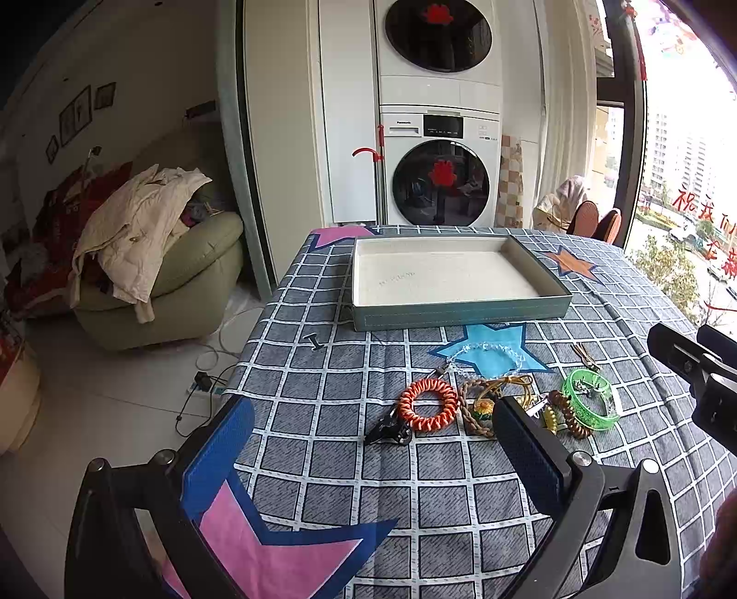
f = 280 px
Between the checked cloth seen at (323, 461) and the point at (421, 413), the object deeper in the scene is the point at (421, 413).
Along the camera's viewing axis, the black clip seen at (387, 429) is 21.3 cm out.
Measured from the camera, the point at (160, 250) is 80.0 cm away.
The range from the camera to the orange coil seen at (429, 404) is 24.4 cm.
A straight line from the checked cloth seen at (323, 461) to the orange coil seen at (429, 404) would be 10.5 cm long.
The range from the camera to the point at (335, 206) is 138.5 cm.
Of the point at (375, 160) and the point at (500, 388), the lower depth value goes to the point at (500, 388).
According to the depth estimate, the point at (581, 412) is 19.2 cm from the camera.
